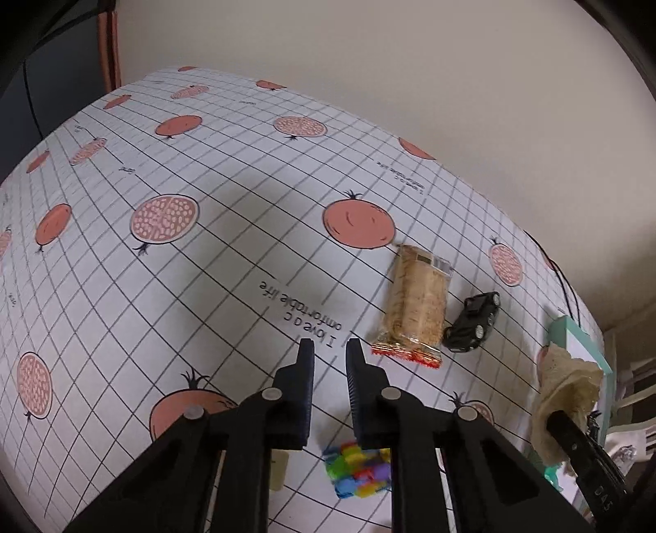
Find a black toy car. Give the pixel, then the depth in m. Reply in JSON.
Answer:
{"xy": [474, 322], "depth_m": 0.175}

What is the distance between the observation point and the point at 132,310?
0.147 metres

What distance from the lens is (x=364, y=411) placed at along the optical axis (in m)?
0.073

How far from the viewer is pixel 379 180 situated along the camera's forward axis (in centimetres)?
26.7

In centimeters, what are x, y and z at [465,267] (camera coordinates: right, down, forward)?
(14.6, -1.5, 23.6)

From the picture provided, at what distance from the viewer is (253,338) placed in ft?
0.529

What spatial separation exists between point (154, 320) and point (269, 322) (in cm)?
8.7

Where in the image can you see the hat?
(566,390)

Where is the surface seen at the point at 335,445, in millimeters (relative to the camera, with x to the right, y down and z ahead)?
(5, 106, 140)

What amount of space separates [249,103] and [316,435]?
0.427 m

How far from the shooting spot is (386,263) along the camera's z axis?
0.214 metres

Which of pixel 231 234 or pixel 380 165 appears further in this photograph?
pixel 380 165

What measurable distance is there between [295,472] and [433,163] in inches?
15.52

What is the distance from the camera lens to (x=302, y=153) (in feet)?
0.860

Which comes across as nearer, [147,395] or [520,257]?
[147,395]

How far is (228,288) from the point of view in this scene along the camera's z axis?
0.570ft

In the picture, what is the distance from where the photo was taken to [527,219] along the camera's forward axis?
0.351m

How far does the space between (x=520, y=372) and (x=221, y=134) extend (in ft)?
1.442

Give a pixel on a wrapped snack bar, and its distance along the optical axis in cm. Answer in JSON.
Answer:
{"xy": [416, 304], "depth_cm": 17.4}

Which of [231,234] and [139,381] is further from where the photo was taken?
[231,234]
